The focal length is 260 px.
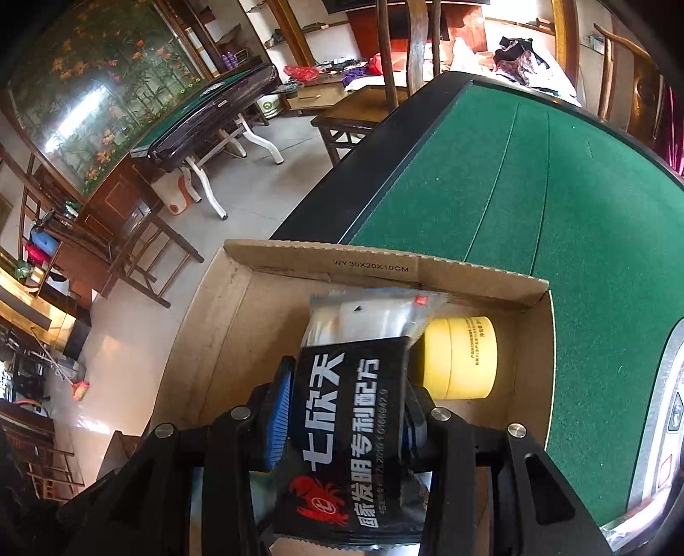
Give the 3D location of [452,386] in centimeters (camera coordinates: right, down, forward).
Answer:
(4.9, 3.9, 10.0)

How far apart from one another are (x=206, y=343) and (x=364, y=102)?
1.092m

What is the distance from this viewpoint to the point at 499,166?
193 mm

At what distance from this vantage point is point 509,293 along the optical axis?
11.8 centimetres

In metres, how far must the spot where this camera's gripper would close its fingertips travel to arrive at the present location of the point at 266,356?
0.058

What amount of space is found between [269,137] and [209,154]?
2.799ft

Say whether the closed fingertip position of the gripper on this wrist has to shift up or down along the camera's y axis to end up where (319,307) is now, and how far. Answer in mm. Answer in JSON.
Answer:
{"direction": "up", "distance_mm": 31}

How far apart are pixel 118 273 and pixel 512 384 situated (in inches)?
64.28

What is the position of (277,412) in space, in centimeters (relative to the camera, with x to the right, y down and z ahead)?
(-1.9, 3.7, 7.7)

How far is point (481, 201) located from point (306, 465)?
214 mm

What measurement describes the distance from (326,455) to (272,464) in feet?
0.067

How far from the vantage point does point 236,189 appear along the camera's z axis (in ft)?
5.610

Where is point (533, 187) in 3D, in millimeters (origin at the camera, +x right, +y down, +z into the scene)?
(175, -97, 172)

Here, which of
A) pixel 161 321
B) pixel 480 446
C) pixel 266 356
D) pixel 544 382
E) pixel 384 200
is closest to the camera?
pixel 480 446

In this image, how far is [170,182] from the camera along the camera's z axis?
5.620ft

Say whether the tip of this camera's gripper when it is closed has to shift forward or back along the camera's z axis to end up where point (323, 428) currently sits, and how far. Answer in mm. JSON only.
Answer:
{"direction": "back", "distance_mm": 49}

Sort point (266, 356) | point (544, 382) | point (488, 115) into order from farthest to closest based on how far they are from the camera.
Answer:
point (488, 115) → point (266, 356) → point (544, 382)

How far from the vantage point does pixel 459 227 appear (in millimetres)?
177

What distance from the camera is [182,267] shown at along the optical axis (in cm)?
148.0

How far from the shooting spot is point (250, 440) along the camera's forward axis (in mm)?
67

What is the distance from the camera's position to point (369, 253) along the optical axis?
0.135 m

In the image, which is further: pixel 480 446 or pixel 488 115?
pixel 488 115

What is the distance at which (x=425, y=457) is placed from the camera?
62 mm

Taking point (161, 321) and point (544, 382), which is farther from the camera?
point (161, 321)

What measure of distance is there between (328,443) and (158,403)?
0.442 feet

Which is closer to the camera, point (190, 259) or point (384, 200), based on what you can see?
point (384, 200)

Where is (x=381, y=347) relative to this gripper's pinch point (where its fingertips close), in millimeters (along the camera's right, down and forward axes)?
(14, -19, -40)
